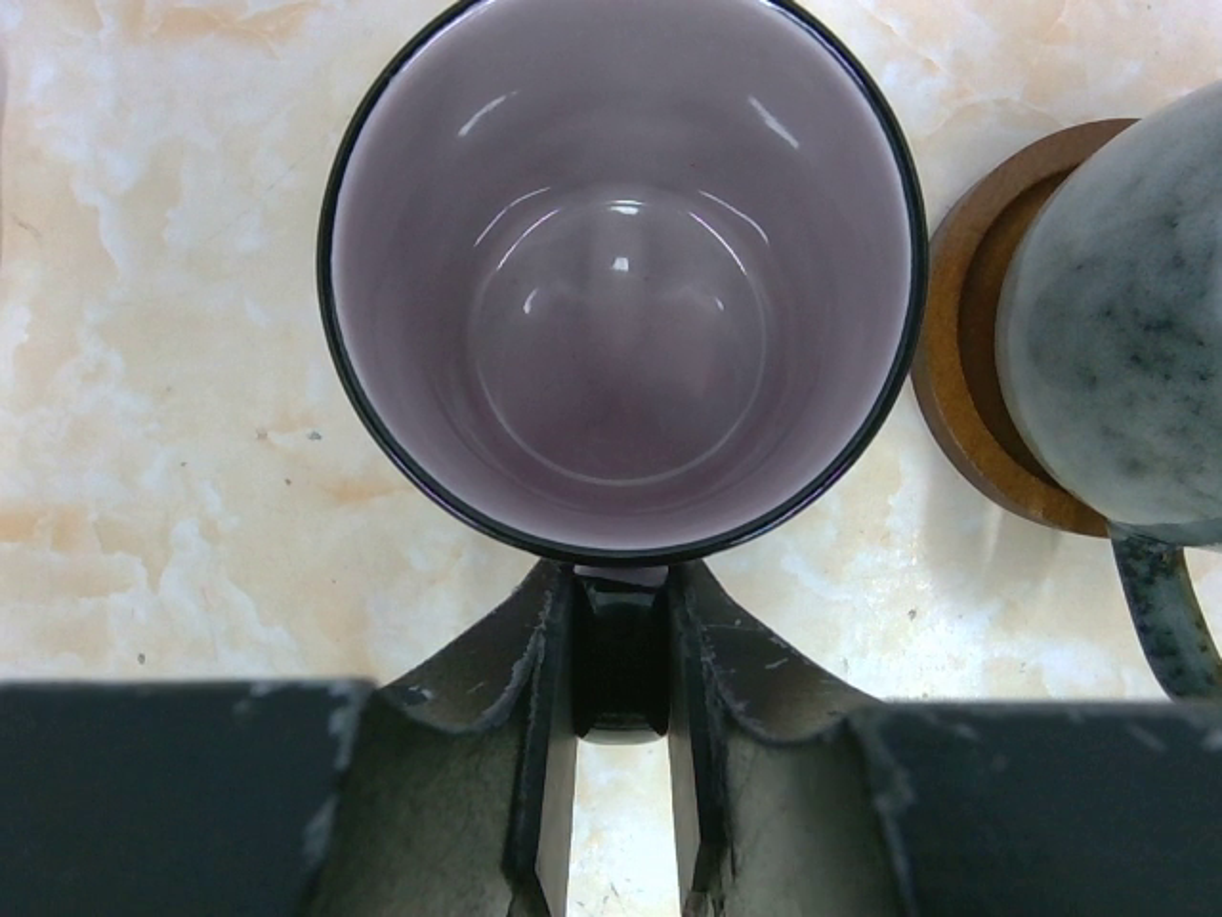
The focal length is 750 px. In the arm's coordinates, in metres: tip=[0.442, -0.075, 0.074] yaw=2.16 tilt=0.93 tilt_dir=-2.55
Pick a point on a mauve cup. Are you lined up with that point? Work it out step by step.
Mauve cup: pixel (621, 268)
Where the gripper would land if lowered straight down: (625, 555)
Error right in the picture ≈ -0.001 m
Error up in the picture ≈ 0.061 m
Picture right, in the arm's axes = (cos(yaw), sin(yaw)) = (cos(2.16), sin(2.16)) = (-0.556, 0.831)
Picture up, in the arm's axes = (-sin(yaw), cos(yaw)) = (-0.831, -0.556)
Move = error right × picture right + error up × picture up = -0.001 × (-0.556, 0.831) + 0.061 × (-0.831, -0.556) = (-0.050, -0.035) m
Target = tip + move = (0.442, -0.075) + (-0.050, -0.035) = (0.392, -0.110) m
Distance to move = √((-0.050)² + (-0.035)²) = 0.061 m
Lined up (within 0.02 m)? 0.061 ≥ 0.02, so no
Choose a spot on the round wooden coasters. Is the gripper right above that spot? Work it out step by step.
Round wooden coasters: pixel (965, 363)
Where the gripper would land if lowered straight down: (625, 555)
Error right in the picture ≈ 0.087 m
Error up in the picture ≈ 0.046 m
Picture right, in the arm's axes = (cos(yaw), sin(yaw)) = (cos(2.16), sin(2.16)) = (-0.556, 0.831)
Picture up, in the arm's axes = (-sin(yaw), cos(yaw)) = (-0.831, -0.556)
Move = error right × picture right + error up × picture up = 0.087 × (-0.556, 0.831) + 0.046 × (-0.831, -0.556) = (-0.087, 0.047) m
Target = tip + move = (0.442, -0.075) + (-0.087, 0.047) = (0.355, -0.028) m
Distance to move = √((-0.087)² + 0.047²) = 0.099 m
Lined up (within 0.02 m)? 0.099 ≥ 0.02, so no
